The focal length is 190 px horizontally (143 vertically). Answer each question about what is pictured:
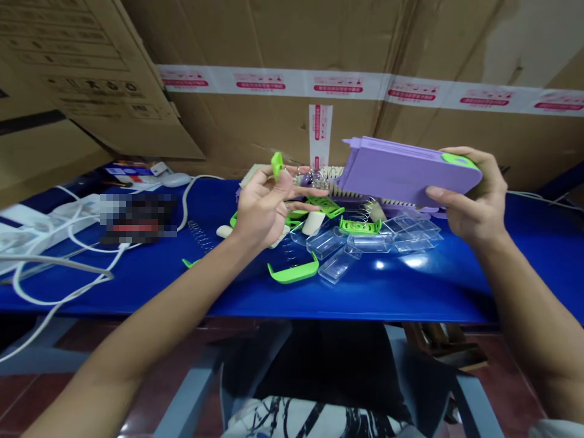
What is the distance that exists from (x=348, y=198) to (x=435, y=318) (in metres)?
0.319

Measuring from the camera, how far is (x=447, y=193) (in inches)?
7.07

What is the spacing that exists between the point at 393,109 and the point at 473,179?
0.258 m

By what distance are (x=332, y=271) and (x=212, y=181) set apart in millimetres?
447

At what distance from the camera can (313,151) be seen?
0.443 meters

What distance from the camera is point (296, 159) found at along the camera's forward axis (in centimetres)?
47.6

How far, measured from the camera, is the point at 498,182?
0.171 metres

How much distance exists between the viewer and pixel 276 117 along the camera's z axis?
1.287 ft

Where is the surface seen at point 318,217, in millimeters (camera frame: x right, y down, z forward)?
(49, -4, 342)

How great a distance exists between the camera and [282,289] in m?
0.301

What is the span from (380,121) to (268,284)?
442 millimetres

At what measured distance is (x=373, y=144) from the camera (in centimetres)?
18.7

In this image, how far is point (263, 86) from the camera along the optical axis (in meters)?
0.345

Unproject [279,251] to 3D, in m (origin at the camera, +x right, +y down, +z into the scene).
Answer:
(-0.020, 0.079, 0.350)

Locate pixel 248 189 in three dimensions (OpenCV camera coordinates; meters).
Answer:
(-0.051, -0.048, 0.247)

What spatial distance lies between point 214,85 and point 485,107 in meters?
0.477

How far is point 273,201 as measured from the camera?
22.3 centimetres
